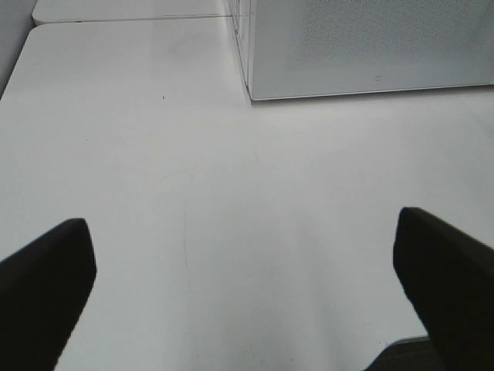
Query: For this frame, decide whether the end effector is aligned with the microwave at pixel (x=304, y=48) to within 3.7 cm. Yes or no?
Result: No.
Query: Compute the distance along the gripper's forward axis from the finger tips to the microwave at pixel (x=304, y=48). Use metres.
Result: 0.386 m.
